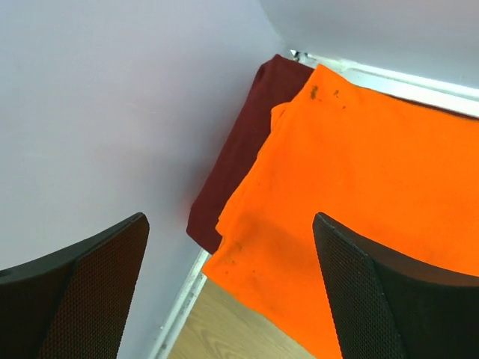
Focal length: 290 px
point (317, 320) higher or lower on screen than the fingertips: lower
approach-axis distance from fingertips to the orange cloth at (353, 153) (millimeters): 117
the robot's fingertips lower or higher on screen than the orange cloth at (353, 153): lower
